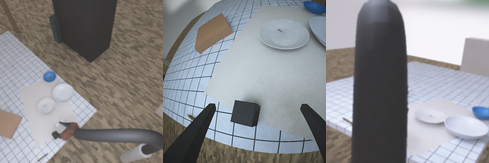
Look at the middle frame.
Query: How much more must the gripper move forward for its fingers to be level with the plate at pixel [286, 38]? (in metres) Answer in JSON.
Result: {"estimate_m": 0.197}
Query: left/right + up/down from the gripper's centerline to the plate at pixel [286, 38]
(in metres) Answer in JSON. Count right and down as positive.
Result: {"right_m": 0.094, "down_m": -0.082}
Query: Do I correct left or right to get aligned with the box at pixel [211, 33]? Answer in JSON.
Result: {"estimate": "left"}
Query: Give the end-effector-frame move to the cube at pixel [245, 113], all three parts. (in metres) Answer in JSON. Positive means right and down and forward.
Result: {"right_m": -0.017, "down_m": 0.052, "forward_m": 0.047}
Query: How much more must the gripper move forward for its fingers to be level with the box at pixel [211, 33]? (in metres) Answer in JSON.
Result: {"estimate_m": 0.295}
Query: State the up/down offset of the box at pixel [211, 33] from the gripper's pointing line in the end effector's frame. (in metres) Answer in JSON. Positive means down.
Result: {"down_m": -0.115}
